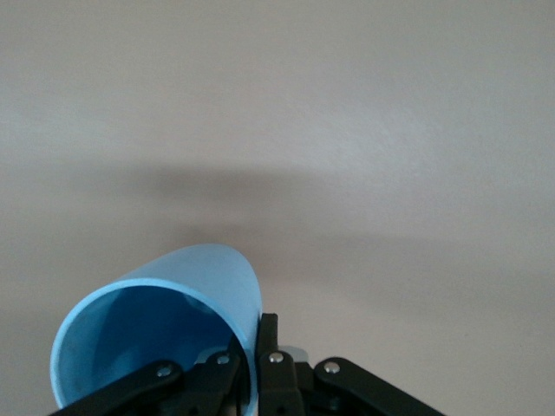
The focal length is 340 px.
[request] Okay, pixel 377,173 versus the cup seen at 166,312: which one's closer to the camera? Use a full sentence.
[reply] Weighing pixel 377,173 against the cup seen at 166,312 for camera distance, the nearer is the cup seen at 166,312.
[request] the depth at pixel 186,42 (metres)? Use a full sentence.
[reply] Pixel 186,42 sits 0.314 m from the camera.
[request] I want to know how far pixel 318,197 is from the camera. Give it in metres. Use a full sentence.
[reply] The camera sees pixel 318,197 at a depth of 0.327 m.
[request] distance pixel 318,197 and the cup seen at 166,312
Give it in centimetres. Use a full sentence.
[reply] The cup seen at 166,312 lies at a distance from pixel 318,197 of about 18.1 cm.
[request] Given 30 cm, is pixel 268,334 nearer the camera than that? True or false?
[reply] True.
